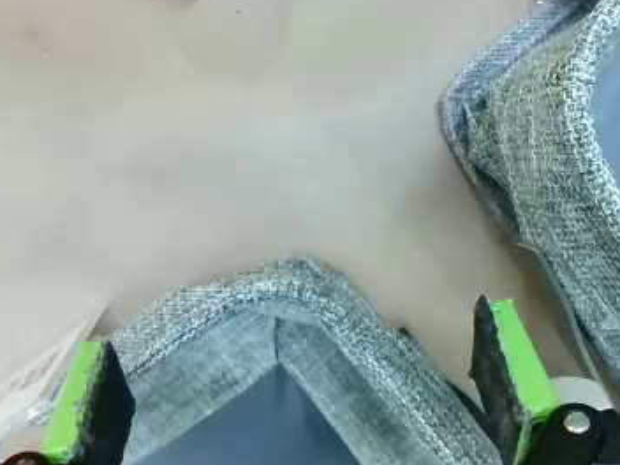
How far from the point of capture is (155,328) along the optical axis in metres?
0.191

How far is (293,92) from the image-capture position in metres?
0.250

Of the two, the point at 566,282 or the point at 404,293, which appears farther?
the point at 404,293

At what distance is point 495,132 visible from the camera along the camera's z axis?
0.197m

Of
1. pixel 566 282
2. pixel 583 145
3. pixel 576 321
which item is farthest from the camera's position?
pixel 576 321

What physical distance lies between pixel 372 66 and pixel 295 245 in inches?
3.05

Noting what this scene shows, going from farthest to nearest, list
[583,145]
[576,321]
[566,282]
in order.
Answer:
[576,321]
[566,282]
[583,145]

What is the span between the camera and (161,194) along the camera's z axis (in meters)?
0.255

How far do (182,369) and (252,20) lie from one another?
143 mm

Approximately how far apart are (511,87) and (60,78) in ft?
0.618

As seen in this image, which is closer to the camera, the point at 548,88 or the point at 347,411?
the point at 548,88

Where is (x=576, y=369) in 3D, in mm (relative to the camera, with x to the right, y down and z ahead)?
(107, 56, 239)

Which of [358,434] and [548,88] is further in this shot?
[358,434]

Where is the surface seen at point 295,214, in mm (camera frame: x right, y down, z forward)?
(-6, -7, 250)

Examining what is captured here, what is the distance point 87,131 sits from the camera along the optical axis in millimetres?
258

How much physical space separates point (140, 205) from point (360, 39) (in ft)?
0.368

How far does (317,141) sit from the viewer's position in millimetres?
249

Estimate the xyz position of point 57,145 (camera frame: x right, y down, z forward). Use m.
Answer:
(-0.109, -0.036, 0.260)

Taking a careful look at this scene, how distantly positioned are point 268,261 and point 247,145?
47mm

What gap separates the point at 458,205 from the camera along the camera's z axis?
244mm

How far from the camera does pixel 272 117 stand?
251 millimetres

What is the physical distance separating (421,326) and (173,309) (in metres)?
0.102

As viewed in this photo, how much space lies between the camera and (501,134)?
0.612ft
